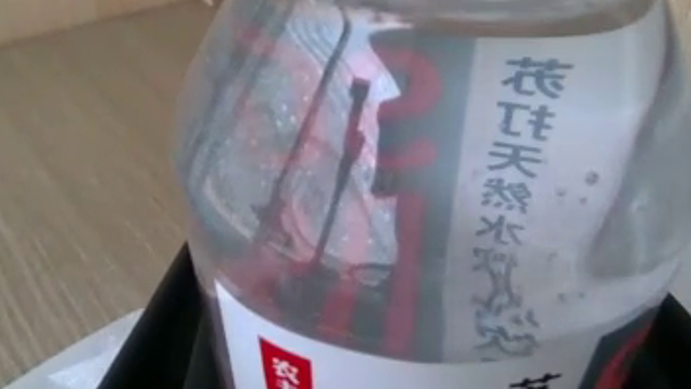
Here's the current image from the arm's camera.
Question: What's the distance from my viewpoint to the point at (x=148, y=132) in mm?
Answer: 308 millimeters

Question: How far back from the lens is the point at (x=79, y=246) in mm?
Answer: 251 millimeters

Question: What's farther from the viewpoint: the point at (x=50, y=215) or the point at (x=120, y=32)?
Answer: the point at (x=120, y=32)

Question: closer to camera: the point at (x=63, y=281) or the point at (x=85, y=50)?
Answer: the point at (x=63, y=281)

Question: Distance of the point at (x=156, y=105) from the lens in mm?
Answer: 327 millimeters

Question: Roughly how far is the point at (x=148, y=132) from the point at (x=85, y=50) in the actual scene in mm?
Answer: 90 millimeters

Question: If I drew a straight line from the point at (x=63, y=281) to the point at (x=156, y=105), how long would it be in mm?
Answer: 120 millimeters

